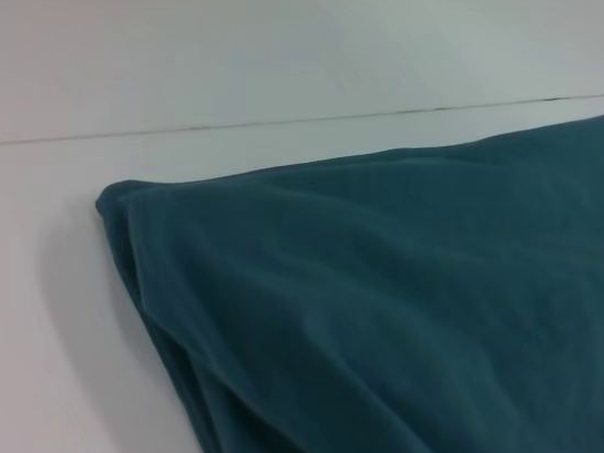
Could you check which is nearer to the camera, point <428, 123> or point <210, 145>? Answer: point <210, 145>
Can you tell how far point <346, 347> is from the camera, in m? Digits only. Answer: 0.277
In this photo, does point <254, 189> lie less than 0.2 meters from the point the shot was taken from? Answer yes or no. Answer: No
How far does point <499, 294> lie from the point of view of this shot, in m? Digits only. Answer: 0.328
How far from the camera would you say point <590, 134> is, in m? Digits only. Answer: 0.472
Find the real distance, not the image one, between point <346, 347> and point <210, 145>. Measure in m. Digits only. Answer: 0.139
